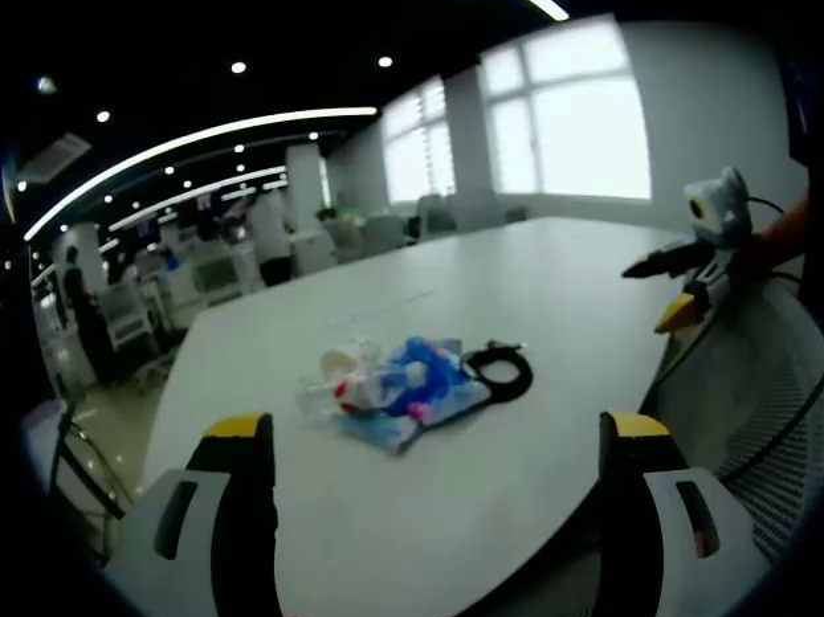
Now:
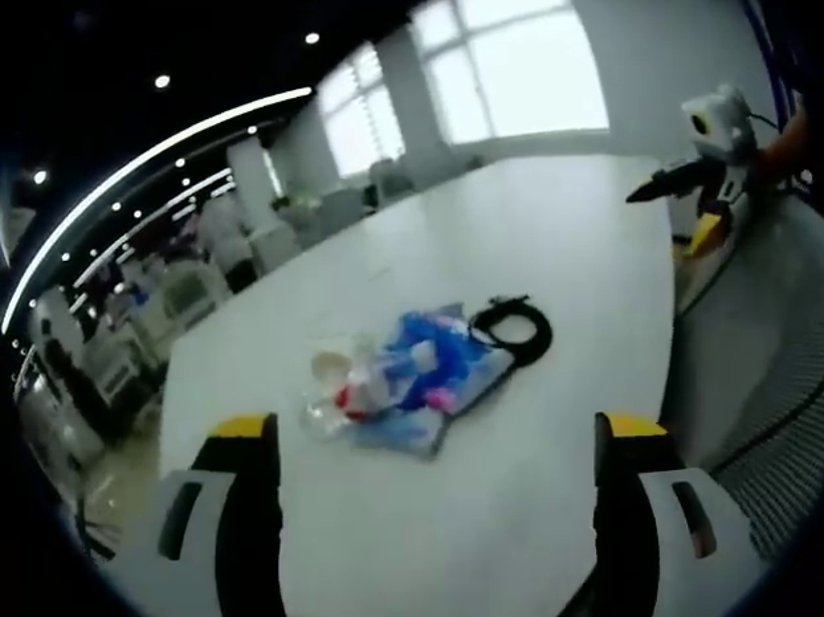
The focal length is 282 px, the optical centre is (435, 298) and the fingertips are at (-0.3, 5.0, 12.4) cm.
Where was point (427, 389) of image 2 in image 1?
[412, 401]
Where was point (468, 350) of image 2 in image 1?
[454, 378]
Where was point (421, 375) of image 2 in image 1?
[410, 388]
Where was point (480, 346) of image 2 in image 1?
[465, 377]
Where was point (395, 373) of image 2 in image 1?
[389, 381]
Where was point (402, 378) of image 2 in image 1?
[393, 386]
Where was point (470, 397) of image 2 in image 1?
[444, 415]
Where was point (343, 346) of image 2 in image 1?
[351, 349]
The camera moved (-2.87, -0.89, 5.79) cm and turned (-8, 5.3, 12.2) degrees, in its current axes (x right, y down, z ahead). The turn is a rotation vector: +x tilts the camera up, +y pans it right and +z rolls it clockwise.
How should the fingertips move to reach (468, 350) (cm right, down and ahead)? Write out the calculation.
Match in image 1: (454, 378)
Lens distortion: small
Corrected for the turn = (454, 378) rotated by (8, -5.3, -12.2) degrees = (440, 334)
Shift in x = 440 - 468 = -28 px
Pixels from centre = 440 - 435 = 5 px
Depth = (focal length × move right - pixels from centre × move ahead) / shift = (282 × (-2.87) - 5 × 5.79) / (-28) = (-809.34 - 28.95) / (-28) = -838.29 / (-28) = 29.9 cm
Right of the camera = (x - centre x) × depth / focal length = (468 - 435) × 29.9 / 282 = 3.5 cm
Down from the camera = (y - centre y) × depth / focal length = (350 - 298) × 29.9 / 282 = 5.5 cm
From the fingertips = (right, down, depth) - fingertips = (3.5, 5.5, 29.9) - (-0.3, 5.0, 12.4) = (3.8, 0.5, 17.5) cm
Between the fingers? no
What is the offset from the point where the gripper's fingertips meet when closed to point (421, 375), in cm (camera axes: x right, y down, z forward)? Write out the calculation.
Match in image 1: (410, 388)
Lens distortion: too large to triangulate
Estimated depth ≈ 28.7 cm
Right of the camera ≈ -1.4 cm
Down from the camera ≈ 8.0 cm
From the fingertips = (right, down, depth) - fingertips = (-1.4, 8.0, 28.7) - (-0.3, 5.0, 12.4) = (-1.1, 3.0, 16.3) cm
Between the fingers? no
